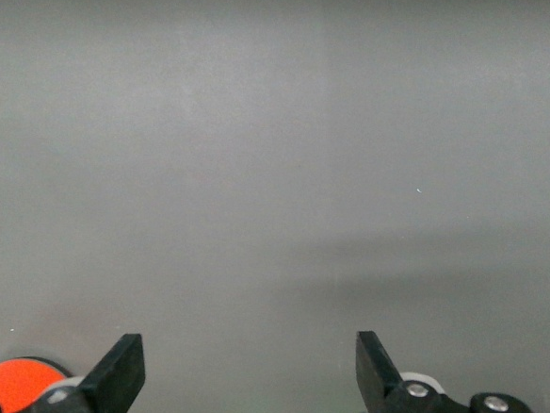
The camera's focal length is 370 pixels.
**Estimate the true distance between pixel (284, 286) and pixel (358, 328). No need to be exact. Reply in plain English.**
About 6 inches, straight-line.

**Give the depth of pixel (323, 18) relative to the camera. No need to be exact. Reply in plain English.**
The camera is 21 inches from pixel (323, 18).

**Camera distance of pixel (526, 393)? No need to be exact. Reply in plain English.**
Around 25 inches.

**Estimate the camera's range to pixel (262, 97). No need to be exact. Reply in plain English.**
Its depth is about 22 inches.

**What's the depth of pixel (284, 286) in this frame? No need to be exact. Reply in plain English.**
Close to 24 inches.

